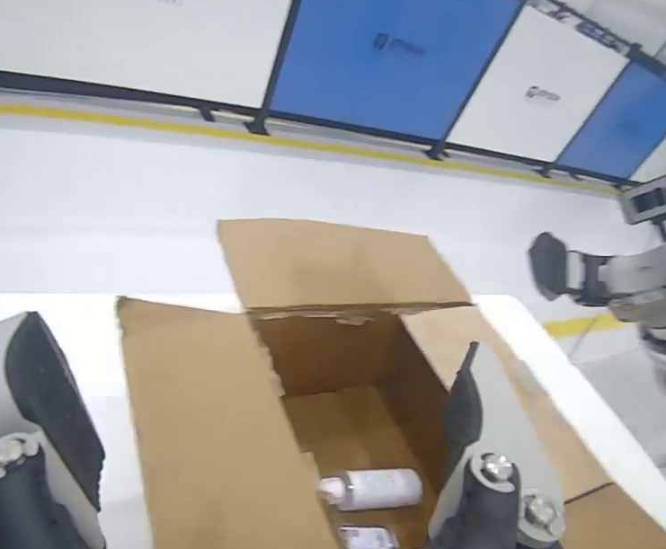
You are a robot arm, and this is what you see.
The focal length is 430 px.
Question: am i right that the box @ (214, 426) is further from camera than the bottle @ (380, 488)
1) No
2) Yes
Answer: 1) No

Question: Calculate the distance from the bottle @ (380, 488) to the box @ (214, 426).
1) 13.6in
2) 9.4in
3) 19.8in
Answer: 2) 9.4in

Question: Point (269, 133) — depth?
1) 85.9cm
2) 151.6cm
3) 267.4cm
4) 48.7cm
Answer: 3) 267.4cm

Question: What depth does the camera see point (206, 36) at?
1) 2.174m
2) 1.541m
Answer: 1) 2.174m

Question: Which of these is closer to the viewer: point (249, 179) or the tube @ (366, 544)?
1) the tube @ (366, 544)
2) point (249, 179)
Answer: 1) the tube @ (366, 544)

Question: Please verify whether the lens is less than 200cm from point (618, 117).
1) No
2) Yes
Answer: 1) No

